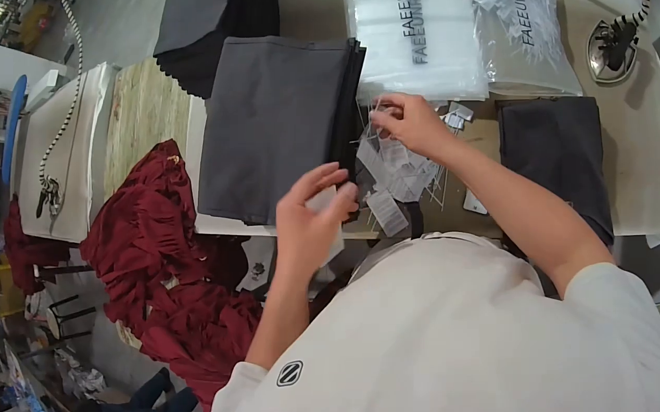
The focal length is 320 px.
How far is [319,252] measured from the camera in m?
0.38

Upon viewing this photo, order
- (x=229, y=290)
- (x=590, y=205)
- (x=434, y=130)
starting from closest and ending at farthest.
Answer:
1. (x=434, y=130)
2. (x=590, y=205)
3. (x=229, y=290)

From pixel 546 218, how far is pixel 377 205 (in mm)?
394

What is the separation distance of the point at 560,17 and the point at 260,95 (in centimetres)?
78.2

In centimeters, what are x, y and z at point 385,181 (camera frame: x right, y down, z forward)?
(11.7, -5.4, 68.2)

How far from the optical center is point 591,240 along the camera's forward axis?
0.998ft

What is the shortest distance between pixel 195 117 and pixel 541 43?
95.6 centimetres

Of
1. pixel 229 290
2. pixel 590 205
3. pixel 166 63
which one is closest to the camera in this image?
pixel 590 205

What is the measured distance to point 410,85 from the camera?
65.8 centimetres

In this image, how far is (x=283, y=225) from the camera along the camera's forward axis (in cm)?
38.5

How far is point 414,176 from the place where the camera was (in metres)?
0.68

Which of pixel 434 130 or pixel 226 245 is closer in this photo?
pixel 434 130

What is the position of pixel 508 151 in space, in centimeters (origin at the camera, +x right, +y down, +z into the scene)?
(37.5, -11.9, 60.2)

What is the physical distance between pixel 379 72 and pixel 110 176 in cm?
114.2

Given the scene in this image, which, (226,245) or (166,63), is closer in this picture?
(166,63)

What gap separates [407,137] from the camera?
0.44 metres

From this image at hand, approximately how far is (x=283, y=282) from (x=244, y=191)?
0.755ft

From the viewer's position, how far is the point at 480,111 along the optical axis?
0.66 metres

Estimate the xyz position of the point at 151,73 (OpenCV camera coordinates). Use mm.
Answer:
(-722, -516, 1053)

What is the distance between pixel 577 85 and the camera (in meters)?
0.52

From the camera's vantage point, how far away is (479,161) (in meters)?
0.40

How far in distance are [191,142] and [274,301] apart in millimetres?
689
